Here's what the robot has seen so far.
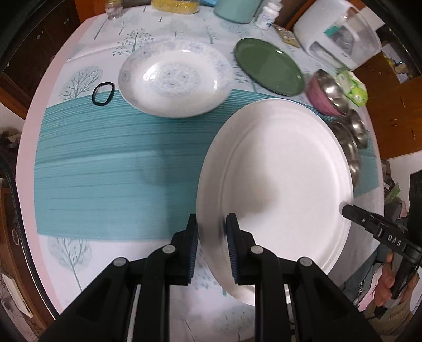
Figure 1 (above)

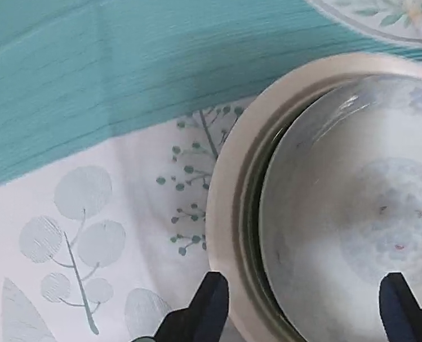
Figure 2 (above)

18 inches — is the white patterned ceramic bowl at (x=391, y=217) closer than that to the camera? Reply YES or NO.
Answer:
YES
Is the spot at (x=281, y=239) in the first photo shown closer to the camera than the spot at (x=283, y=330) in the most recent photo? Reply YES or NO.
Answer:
YES
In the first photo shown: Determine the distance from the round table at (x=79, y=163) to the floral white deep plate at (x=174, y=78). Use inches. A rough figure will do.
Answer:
7
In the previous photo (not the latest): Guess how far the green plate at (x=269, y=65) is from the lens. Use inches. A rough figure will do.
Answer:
10
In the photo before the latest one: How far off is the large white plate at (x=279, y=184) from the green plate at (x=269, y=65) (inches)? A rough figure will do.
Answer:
11
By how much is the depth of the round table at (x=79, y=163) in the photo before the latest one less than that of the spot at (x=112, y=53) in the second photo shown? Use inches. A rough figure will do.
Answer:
3
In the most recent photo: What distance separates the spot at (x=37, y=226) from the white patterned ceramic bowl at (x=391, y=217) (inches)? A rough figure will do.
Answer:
9
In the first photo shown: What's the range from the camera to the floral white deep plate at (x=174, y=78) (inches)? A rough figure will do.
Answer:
8
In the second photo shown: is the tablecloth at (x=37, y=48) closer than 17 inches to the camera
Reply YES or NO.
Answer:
YES
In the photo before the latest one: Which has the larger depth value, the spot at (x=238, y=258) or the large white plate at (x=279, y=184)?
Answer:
large white plate at (x=279, y=184)
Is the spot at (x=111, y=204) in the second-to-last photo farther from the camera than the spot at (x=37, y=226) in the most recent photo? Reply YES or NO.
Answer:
NO
